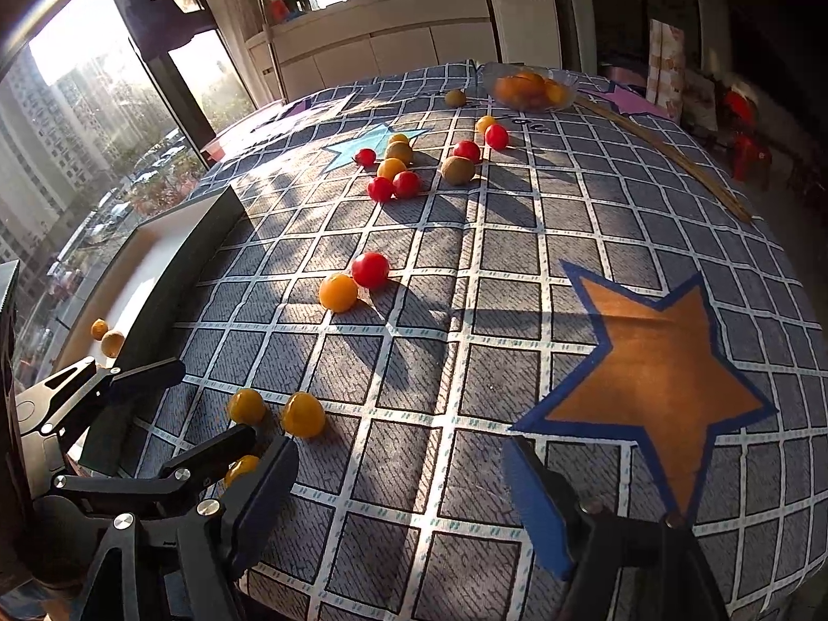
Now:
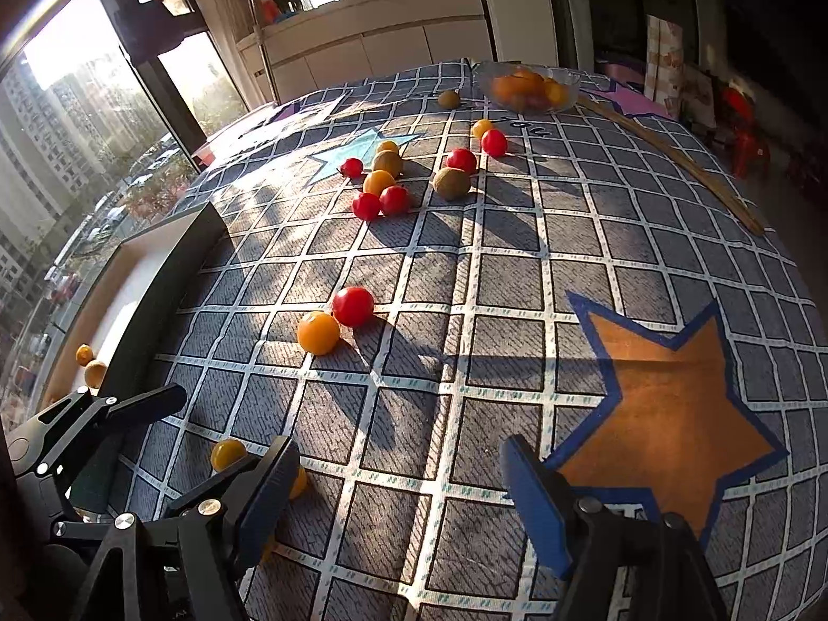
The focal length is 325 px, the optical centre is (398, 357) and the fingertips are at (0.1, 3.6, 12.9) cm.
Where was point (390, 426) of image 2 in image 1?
[403, 369]
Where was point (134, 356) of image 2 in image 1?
[153, 324]
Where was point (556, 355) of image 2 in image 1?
[551, 310]
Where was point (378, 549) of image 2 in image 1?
[392, 480]
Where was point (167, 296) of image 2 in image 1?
[187, 271]
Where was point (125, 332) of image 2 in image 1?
[144, 304]
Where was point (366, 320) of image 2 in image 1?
[382, 283]
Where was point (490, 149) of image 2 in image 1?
[493, 143]
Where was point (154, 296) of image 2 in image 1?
[174, 272]
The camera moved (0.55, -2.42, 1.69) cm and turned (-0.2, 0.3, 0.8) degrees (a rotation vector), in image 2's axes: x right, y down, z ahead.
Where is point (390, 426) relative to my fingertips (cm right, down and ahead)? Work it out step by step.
Match in image 1: (403, 369)
Lens distortion: small
Without the rotation = (403, 369) rotated by (0.2, -0.3, -0.8) degrees = (401, 368)
Disparity in y = 368 − 426 = -58 px
Pixels from centre = 368 − 357 = 11 px
Depth = (focal length × move down − pixels from centre × move ahead) / disparity = (325 × (-2.42) − 11 × 1.69) / (-58) = (-786.5 − 18.59) / (-58) = -805.09 / (-58) = 13.9 cm
Right of the camera = (x − centre x) × depth / focal length = (390 − 398) × 13.9 / 325 = -0.3 cm
Down from the camera = (y − centre y) × depth / focal length = (426 − 357) × 13.9 / 325 = 3.0 cm
From the fingertips = (right, down, depth) − fingertips = (-0.3, 3.0, 13.9) − (0.1, 3.6, 12.9) = (-0.4, -0.6, 1.0) cm
Between the fingers? maybe
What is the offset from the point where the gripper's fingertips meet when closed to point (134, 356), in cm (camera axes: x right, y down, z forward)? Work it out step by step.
Match in image 1: (153, 324)
Lens distortion: too large to triangulate
Estimated depth ≈ 18.5 cm
Right of the camera ≈ -19.9 cm
Down from the camera ≈ -0.1 cm
From the fingertips = (right, down, depth) − fingertips = (-19.9, -0.1, 18.5) − (0.1, 3.6, 12.9) = (-20.0, -3.7, 5.6) cm
Between the fingers? no
